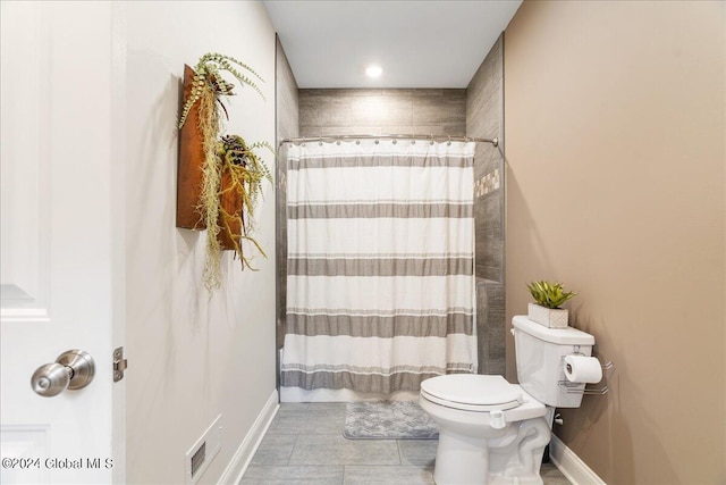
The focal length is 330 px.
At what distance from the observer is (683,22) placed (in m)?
1.04

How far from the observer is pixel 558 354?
4.69 feet

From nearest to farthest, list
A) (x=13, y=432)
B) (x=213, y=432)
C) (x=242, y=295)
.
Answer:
(x=13, y=432) → (x=213, y=432) → (x=242, y=295)

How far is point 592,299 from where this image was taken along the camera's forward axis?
1.46 metres

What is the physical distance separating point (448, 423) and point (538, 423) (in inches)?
17.6

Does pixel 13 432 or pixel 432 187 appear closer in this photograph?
pixel 13 432

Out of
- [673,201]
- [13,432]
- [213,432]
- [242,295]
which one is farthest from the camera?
[242,295]

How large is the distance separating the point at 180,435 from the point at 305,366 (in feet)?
4.26

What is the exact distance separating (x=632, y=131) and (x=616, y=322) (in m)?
0.74

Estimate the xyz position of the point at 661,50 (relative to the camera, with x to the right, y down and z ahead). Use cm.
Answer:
(101, -65, 112)

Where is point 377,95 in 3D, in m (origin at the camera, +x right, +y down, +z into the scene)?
(0.13, -1.33, 3.02)

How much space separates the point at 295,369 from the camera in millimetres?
2350

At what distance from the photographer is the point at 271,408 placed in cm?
215

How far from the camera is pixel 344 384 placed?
2346mm

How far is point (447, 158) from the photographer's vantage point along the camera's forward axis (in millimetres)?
2295

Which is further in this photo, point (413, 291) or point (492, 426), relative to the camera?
point (413, 291)

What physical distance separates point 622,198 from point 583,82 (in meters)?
0.59

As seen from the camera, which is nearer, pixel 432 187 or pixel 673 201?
pixel 673 201

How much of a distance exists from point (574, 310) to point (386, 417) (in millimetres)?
1313

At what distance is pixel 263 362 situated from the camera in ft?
6.61

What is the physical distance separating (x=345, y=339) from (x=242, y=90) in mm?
1649

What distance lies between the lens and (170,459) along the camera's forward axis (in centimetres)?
103

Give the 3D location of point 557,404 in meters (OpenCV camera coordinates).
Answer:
(0.85, 0.71, 1.44)
